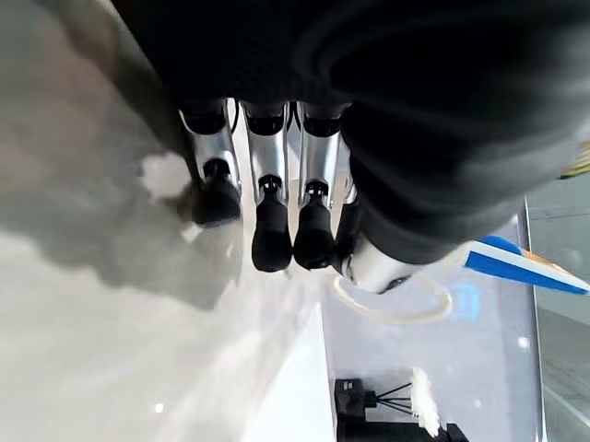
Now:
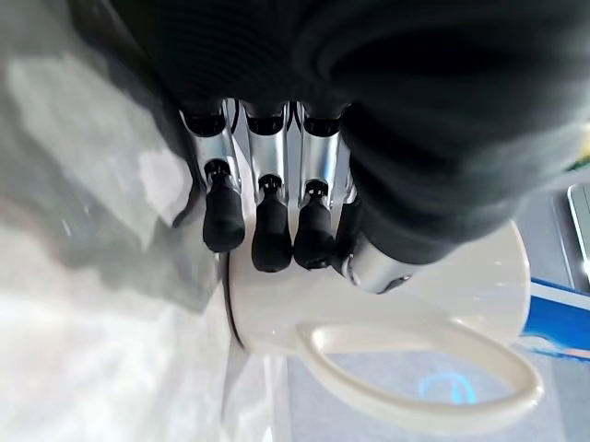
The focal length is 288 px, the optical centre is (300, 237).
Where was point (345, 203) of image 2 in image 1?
on the gripper
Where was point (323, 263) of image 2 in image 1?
on the gripper
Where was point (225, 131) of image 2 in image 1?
on the gripper
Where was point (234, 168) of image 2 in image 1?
on the gripper
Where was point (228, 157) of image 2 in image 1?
on the gripper
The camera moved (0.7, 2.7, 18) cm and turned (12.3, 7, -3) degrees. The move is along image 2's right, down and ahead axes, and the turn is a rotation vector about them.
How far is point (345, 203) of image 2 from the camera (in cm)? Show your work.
Same point in image 1: it moves with the camera, so can't triangulate
Depth by eye: about 11.3 cm
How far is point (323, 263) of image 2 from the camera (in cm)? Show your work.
Same point in image 1: it moves with the camera, so can't triangulate
Depth by eye: about 12.6 cm
